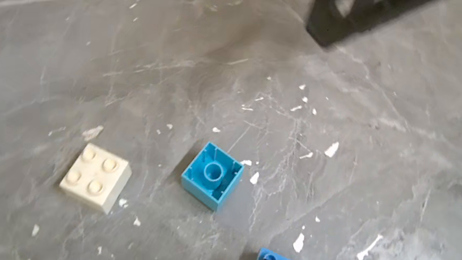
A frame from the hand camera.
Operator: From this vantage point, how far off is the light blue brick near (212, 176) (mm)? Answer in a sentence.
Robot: Looking through the camera, the light blue brick near (212, 176) is about 253 mm away.
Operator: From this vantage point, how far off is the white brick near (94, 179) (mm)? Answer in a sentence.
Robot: Looking through the camera, the white brick near (94, 179) is about 233 mm away.
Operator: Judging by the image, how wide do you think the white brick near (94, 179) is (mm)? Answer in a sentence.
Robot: The estimated width of the white brick near (94, 179) is 36 mm.
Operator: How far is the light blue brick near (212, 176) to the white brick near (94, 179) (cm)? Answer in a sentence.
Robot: A straight line from the light blue brick near (212, 176) to the white brick near (94, 179) would be 7.8 cm long.
